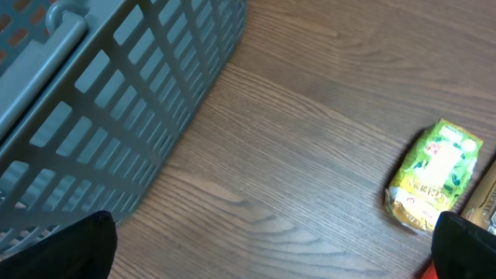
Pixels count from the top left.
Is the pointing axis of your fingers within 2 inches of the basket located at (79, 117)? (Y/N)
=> N.
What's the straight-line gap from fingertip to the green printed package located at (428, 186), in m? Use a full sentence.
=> The straight-line distance between the gripper tips and the green printed package located at (428, 186) is 0.32 metres.
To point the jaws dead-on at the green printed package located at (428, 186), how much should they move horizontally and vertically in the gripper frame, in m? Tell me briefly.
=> Move 0.18 metres right and 0.15 metres down.
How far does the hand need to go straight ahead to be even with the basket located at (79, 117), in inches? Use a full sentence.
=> Along the tool axis, the basket located at (79, 117) sits beyond the tool tip by 4 inches.
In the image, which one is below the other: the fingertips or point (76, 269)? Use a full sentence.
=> In the image, point (76, 269) is below the fingertips.
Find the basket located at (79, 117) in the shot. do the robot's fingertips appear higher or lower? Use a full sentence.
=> In the shot, the robot's fingertips appear lower than the basket located at (79, 117).
